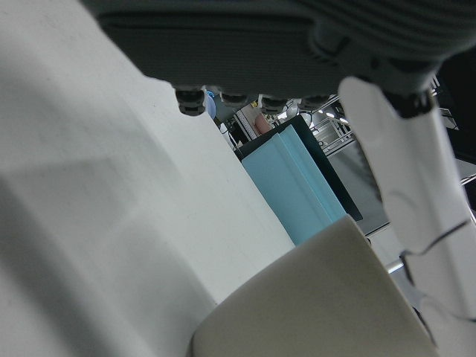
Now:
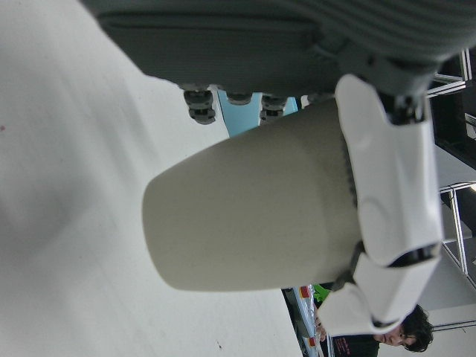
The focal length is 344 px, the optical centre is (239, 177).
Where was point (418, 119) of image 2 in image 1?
on the gripper
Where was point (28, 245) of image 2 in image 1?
out of view
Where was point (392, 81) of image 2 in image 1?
on the gripper
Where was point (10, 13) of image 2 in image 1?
[188, 228]
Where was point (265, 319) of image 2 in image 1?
out of view
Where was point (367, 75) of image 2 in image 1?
on the gripper
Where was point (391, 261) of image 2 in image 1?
on the gripper
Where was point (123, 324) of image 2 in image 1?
out of view
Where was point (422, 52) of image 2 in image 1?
on the gripper
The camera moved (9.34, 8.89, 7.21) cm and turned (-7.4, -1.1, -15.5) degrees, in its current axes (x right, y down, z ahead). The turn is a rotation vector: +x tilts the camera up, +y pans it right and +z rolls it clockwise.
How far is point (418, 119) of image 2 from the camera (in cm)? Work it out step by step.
In image 1: it moves with the camera, so can't triangulate
Estimated depth ≈ 7.2 cm
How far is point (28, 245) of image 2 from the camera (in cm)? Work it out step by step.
In image 1: out of view, so can't triangulate
Estimated depth ≈ 17.1 cm
